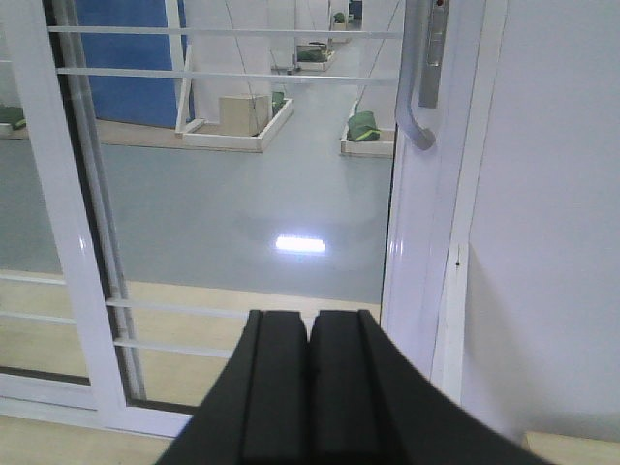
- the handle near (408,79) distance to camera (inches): 26.9
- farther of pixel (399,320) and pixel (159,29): pixel (399,320)
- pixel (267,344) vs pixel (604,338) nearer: pixel (267,344)
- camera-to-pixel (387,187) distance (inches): 33.0
